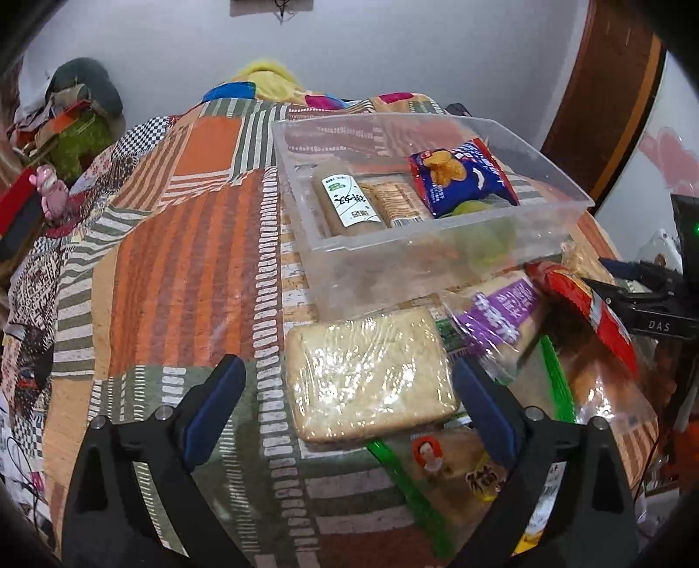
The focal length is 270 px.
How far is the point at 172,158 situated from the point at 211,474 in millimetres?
519

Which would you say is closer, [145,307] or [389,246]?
[389,246]

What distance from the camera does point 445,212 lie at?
0.212 m

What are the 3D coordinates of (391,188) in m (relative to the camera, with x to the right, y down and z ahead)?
(0.034, -0.078, 0.211)

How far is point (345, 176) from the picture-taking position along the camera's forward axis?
0.199 metres

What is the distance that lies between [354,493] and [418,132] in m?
0.290

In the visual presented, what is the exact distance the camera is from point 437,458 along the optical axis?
9.1 cm

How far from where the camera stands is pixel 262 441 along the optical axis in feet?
0.412

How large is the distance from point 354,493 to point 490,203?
24.3 cm

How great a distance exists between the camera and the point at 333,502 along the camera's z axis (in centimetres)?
10.5

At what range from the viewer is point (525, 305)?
0.422 ft

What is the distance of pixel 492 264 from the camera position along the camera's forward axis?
0.181m

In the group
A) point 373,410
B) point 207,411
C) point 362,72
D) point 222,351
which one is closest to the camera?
point 207,411

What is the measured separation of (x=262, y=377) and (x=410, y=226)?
11.7cm

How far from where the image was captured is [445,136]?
0.237 meters

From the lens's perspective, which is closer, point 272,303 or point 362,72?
point 272,303

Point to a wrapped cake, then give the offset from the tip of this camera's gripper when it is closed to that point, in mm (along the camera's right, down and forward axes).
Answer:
[369, 378], offset (9, 7, -19)

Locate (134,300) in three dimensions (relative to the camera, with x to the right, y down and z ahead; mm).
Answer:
(-180, 15, 170)
